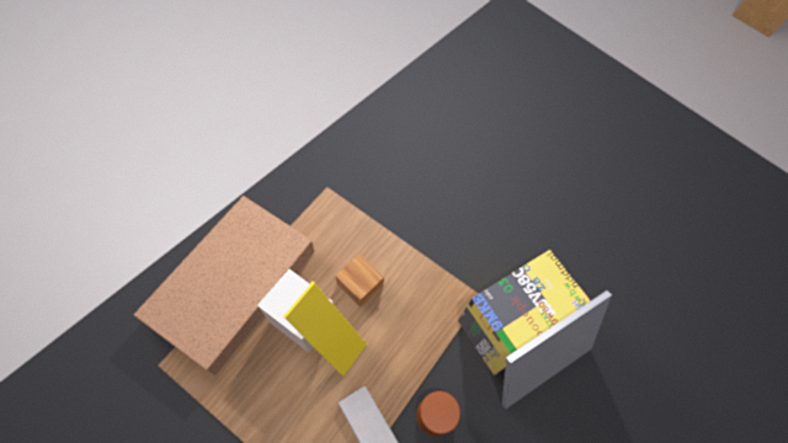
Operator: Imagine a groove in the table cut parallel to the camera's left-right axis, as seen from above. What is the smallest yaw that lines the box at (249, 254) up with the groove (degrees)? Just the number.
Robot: 56
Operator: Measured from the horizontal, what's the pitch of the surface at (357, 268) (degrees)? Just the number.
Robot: 0
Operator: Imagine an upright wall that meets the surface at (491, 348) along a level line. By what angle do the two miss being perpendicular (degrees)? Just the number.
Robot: 90
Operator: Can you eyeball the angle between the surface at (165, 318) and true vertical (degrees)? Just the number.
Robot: 90
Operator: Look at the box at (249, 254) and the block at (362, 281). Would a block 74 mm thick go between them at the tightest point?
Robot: no
